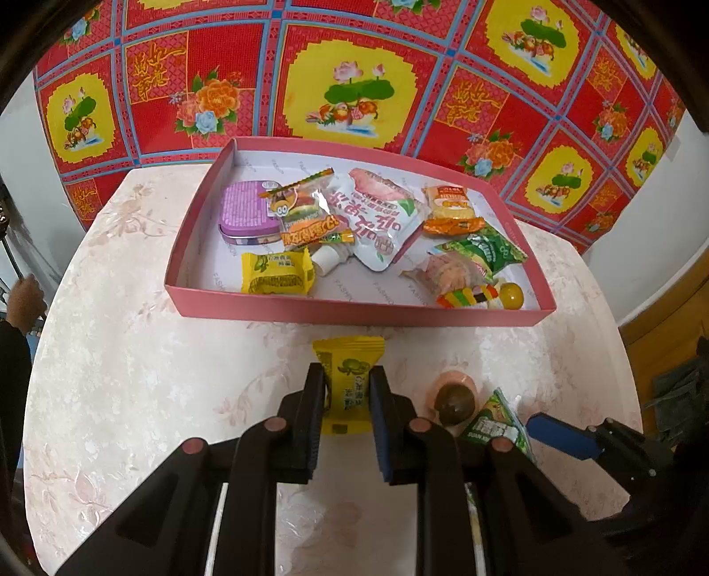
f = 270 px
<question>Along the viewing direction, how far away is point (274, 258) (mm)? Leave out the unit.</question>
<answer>154</answer>
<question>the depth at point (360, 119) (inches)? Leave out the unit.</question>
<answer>8.2</answer>
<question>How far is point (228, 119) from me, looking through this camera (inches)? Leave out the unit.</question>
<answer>7.6</answer>
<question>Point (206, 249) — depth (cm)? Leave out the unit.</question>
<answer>16.8</answer>
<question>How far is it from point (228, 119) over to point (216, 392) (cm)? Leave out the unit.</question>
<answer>22.9</answer>
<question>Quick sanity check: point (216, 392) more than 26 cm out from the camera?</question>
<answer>No.</answer>
